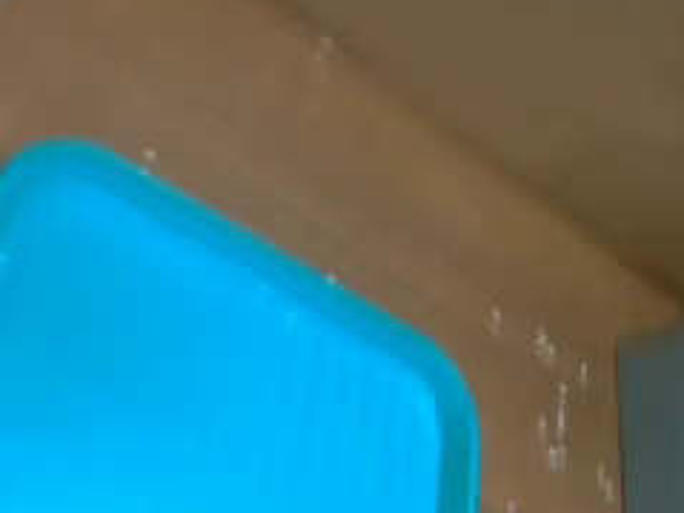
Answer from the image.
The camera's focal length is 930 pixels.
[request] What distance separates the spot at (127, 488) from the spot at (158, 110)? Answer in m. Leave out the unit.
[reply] 0.220
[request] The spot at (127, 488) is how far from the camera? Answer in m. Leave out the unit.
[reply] 0.405
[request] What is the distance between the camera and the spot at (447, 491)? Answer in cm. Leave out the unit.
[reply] 52.5
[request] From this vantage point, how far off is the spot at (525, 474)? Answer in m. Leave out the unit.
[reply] 0.584
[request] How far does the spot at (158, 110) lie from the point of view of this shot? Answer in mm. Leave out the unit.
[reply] 523
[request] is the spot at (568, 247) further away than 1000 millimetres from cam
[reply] nope
